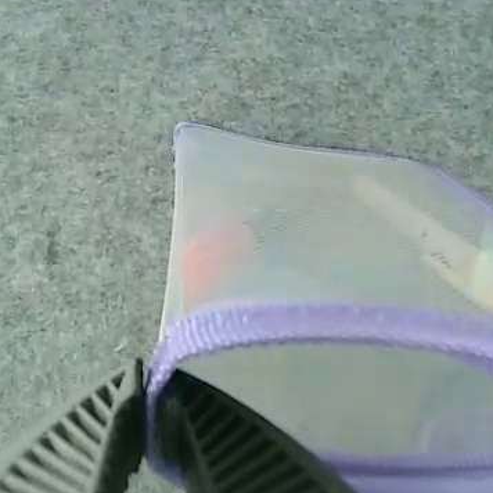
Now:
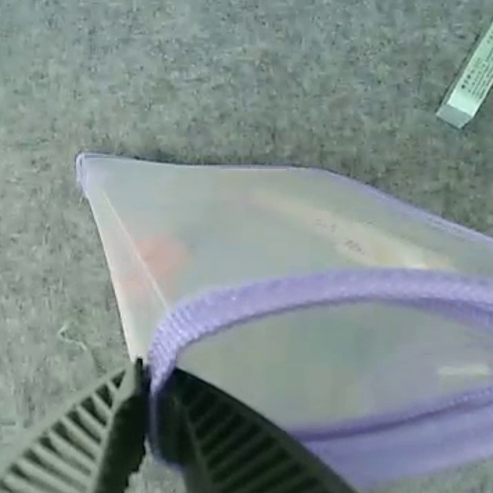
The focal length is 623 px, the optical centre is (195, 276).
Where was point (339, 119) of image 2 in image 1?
[424, 143]
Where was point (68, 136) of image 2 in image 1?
[135, 149]
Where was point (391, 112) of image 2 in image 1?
[479, 138]
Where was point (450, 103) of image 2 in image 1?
out of view
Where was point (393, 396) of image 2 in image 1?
out of view
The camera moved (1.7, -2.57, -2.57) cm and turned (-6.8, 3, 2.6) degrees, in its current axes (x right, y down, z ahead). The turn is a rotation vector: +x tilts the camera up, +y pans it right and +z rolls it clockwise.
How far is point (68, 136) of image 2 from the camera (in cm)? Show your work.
In image 1: (135, 149)
Lens distortion: small
With the camera's turn undone = (135, 149) rotated by (6.8, -3, -2.6) degrees = (92, 72)
Disparity in y = 72 − 136 = -64 px
Pixels from centre = 72 − 276 = -204 px
Depth = (focal length × move down − pixels from centre × move ahead) ÷ disparity = (623 × (-2.57) − (-204) × (-2.57)) ÷ (-64) = (-1601.11 − 524.28) ÷ (-64) = -2125.39 ÷ (-64) = 33.2 cm
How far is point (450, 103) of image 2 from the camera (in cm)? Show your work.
In image 1: out of view, so can't triangulate
Depth ≈ 32.6 cm
